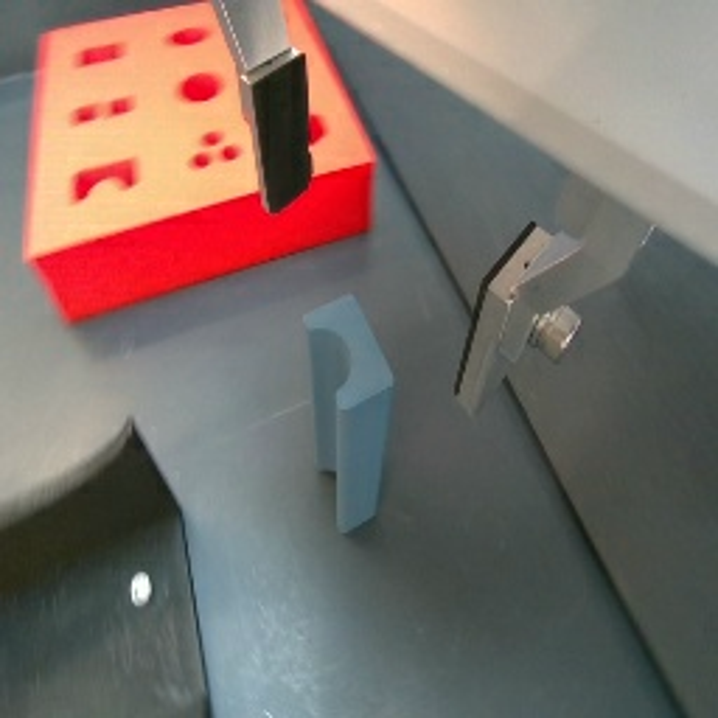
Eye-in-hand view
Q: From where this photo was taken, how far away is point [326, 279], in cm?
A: 32.8 centimetres
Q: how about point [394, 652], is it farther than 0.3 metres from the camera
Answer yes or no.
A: no
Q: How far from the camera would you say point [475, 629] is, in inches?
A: 8.7 inches
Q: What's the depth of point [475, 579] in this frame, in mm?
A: 233 millimetres
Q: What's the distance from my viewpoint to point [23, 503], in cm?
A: 18.7 centimetres
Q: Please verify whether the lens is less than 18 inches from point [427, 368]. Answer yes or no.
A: yes
